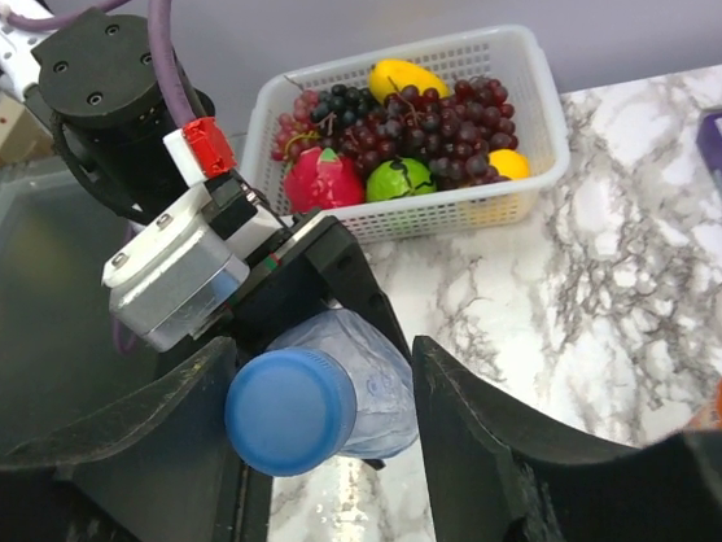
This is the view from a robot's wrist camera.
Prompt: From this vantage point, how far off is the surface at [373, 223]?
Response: About 0.563 m

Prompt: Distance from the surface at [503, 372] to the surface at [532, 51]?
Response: About 0.363 m

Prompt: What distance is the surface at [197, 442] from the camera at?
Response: About 0.106 m

